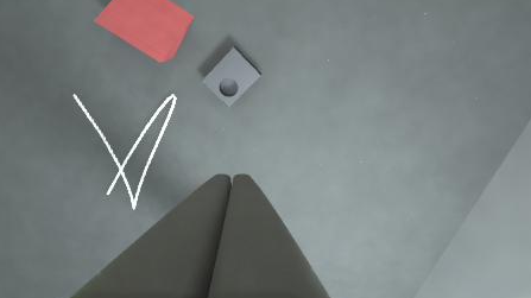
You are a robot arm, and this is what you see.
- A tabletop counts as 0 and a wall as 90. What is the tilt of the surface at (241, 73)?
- 0°
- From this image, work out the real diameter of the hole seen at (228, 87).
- 26 millimeters
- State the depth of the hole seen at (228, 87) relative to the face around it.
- 15 millimeters
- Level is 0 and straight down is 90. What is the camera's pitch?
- 66°
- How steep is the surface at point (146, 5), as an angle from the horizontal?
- 40°
